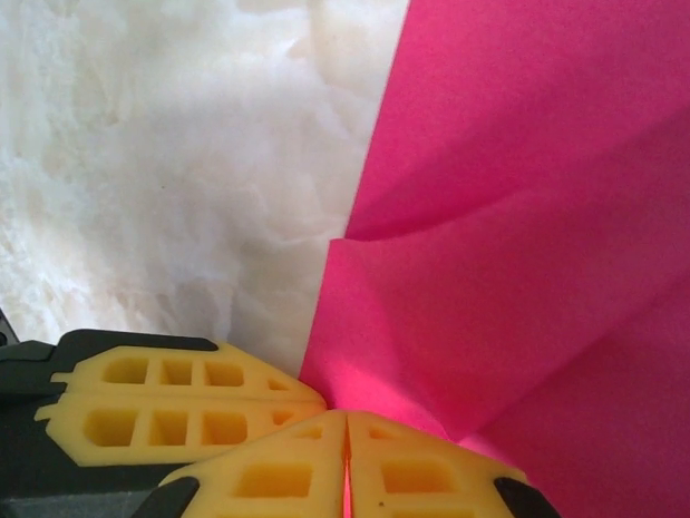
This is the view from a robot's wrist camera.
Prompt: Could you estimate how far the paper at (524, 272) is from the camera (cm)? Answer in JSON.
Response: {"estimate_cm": 7.6}

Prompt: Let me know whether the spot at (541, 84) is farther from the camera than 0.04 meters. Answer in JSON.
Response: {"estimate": true}

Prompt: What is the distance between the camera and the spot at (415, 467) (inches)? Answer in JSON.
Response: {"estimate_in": 2.8}

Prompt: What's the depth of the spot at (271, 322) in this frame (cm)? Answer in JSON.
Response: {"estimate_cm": 12.6}

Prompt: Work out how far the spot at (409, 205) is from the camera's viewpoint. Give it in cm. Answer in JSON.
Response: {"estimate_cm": 8.8}

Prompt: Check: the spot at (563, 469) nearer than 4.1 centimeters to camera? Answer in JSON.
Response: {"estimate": false}

